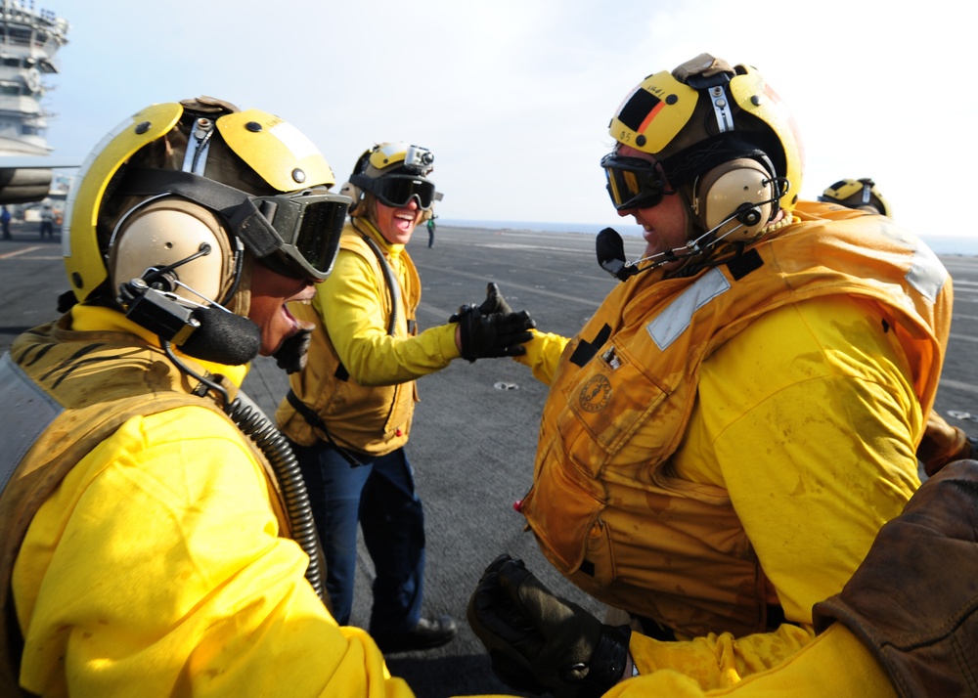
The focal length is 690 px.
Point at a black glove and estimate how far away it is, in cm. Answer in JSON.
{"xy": [544, 635], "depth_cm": 58.7}
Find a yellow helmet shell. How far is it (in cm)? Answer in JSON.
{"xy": [154, 124], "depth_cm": 61.8}
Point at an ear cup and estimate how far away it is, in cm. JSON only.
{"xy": [172, 246], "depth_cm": 57.3}
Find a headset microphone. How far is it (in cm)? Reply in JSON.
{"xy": [679, 254], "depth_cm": 79.4}
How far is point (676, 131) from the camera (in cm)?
78.5
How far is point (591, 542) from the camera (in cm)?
75.0
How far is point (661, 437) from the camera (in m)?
0.694
